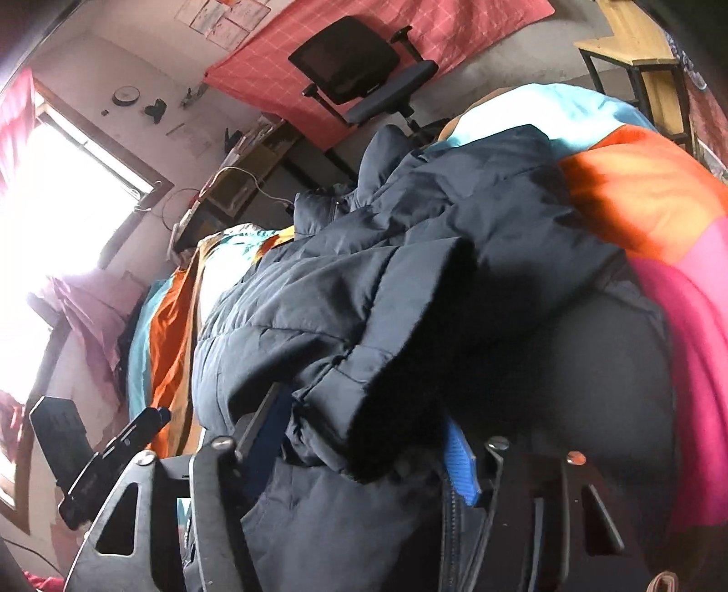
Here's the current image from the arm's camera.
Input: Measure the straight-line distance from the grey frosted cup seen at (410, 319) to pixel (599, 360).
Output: The camera can't see the grey frosted cup from here.
Input: Along the viewing direction, how far away is pixel (505, 291)?
Output: Roughly 123 millimetres.
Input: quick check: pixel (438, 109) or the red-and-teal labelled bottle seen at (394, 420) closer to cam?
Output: I don't see any red-and-teal labelled bottle in this image.
Input: distance pixel (169, 359) and pixel (477, 466)
Output: Approximately 805 millimetres.
Input: Estimate depth: the jacket seen at (500, 219).
Output: 135 millimetres.
